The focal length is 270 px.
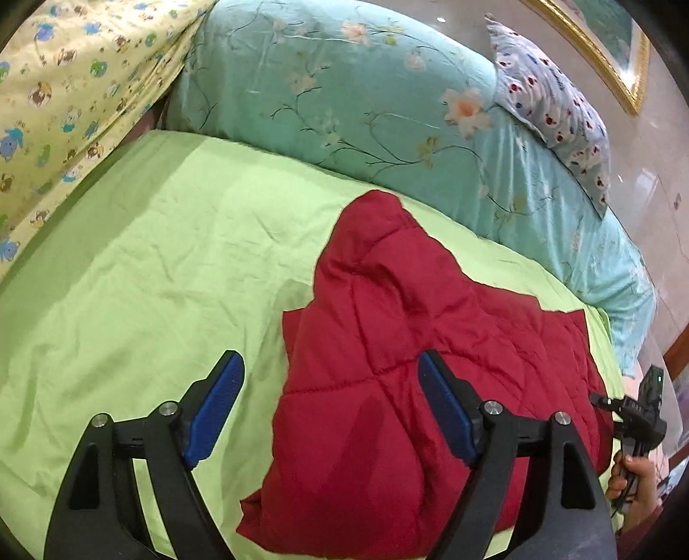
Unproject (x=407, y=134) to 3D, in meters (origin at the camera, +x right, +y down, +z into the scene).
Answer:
(0.116, -0.262, 0.426)

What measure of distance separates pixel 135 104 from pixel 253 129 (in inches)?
9.25

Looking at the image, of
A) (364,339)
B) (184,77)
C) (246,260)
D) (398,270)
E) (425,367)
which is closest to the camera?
(425,367)

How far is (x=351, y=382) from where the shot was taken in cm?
14.3

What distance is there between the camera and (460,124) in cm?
40.5

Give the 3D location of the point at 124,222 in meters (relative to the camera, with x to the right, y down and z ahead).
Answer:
(-0.280, -0.076, 0.252)

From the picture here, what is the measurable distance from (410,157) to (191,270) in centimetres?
41.4

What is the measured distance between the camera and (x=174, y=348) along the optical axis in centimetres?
19.7

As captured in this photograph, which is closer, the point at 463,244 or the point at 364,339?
the point at 364,339

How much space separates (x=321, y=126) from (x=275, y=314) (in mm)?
354

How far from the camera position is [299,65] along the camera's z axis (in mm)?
350

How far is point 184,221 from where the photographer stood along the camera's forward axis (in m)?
0.29

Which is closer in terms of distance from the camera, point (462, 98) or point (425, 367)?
point (425, 367)

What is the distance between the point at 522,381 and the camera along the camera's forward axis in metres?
0.20

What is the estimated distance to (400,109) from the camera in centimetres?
39.6

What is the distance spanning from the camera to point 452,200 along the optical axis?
51.2 centimetres

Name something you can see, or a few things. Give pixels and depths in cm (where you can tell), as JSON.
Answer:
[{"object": "yellow printed blanket", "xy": [61, 93]}, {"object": "red quilted jacket", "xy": [409, 345], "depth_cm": 16.9}, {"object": "blue patterned pillow", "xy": [557, 106]}, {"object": "teal floral quilt", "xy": [344, 93], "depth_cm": 38.3}, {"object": "light green bedsheet", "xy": [148, 267], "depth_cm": 23.4}]

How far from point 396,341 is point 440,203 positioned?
1.440ft
